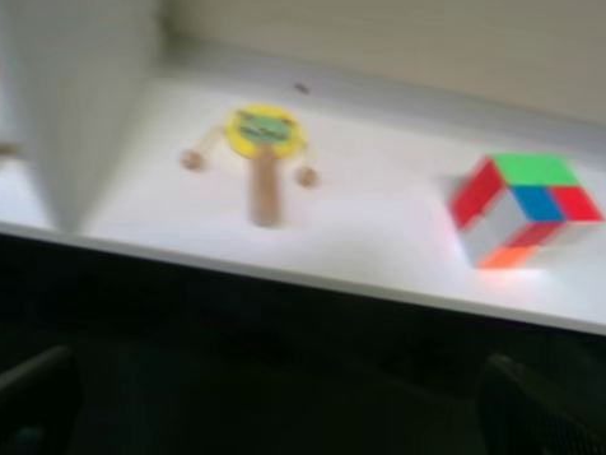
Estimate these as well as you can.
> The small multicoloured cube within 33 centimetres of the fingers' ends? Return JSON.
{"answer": true}
